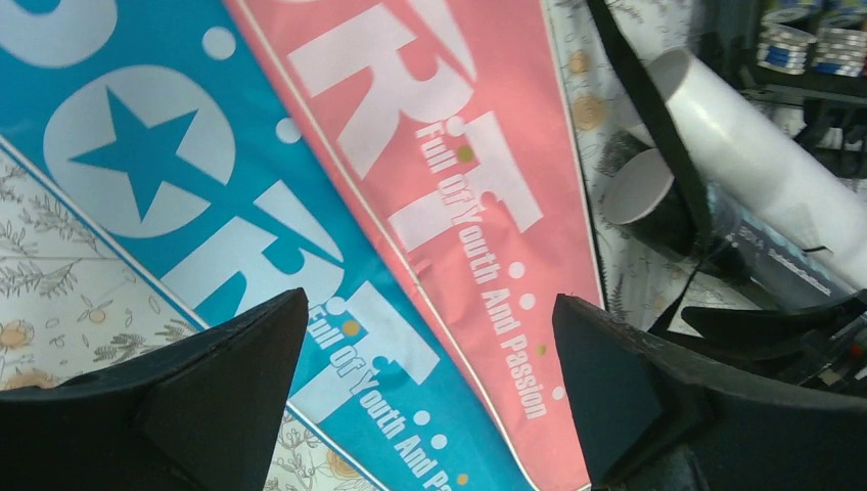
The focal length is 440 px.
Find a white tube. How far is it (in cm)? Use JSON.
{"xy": [744, 153], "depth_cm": 32.2}
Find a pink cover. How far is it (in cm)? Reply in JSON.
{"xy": [416, 81], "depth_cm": 27.6}
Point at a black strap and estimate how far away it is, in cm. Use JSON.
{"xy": [633, 76], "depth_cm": 30.8}
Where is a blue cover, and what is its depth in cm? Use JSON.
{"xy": [142, 113], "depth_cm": 25.6}
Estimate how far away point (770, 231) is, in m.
0.344
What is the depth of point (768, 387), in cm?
7.4
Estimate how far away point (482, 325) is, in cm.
30.8
